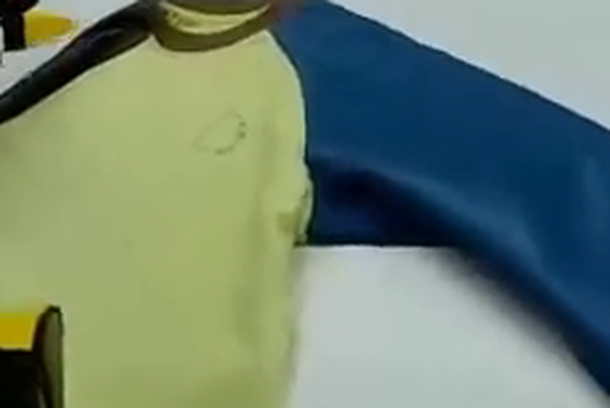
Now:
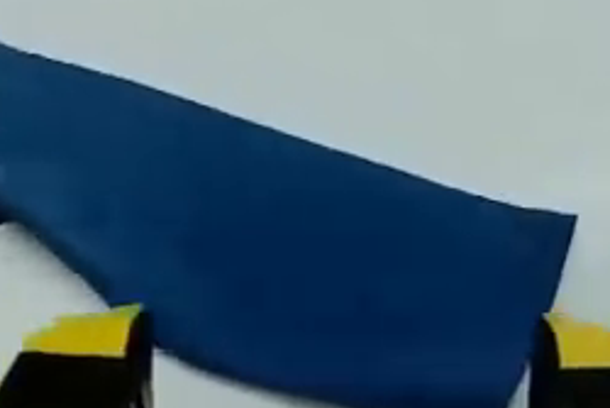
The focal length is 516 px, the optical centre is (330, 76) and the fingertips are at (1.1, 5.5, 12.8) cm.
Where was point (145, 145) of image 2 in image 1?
[572, 173]
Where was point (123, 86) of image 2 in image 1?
[529, 98]
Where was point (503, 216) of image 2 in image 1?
out of view
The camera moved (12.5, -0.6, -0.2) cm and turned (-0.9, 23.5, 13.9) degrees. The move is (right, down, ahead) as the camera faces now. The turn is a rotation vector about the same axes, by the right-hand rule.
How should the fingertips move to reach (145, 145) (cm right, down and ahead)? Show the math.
Match in image 1: (572, 173)
Lens distortion: too large to triangulate
Estimated depth ~ 22.2 cm
Right of the camera ~ -8.4 cm
Down from the camera ~ 3.1 cm
From the fingertips = (right, down, depth) - fingertips = (-8.4, 3.1, 22.2) - (1.1, 5.5, 12.8) = (-9.5, -2.4, 9.4) cm
Would the fingertips close on that exact spot? no
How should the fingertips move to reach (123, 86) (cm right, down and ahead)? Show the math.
Match in image 1: (529, 98)
Lens distortion: too large to triangulate
Estimated depth ~ 25.7 cm
Right of the camera ~ -10.9 cm
Down from the camera ~ 0.5 cm
From the fingertips = (right, down, depth) - fingertips = (-10.9, 0.5, 25.7) - (1.1, 5.5, 12.8) = (-12.0, -5.0, 12.9) cm
Would the fingertips close on that exact spot? no
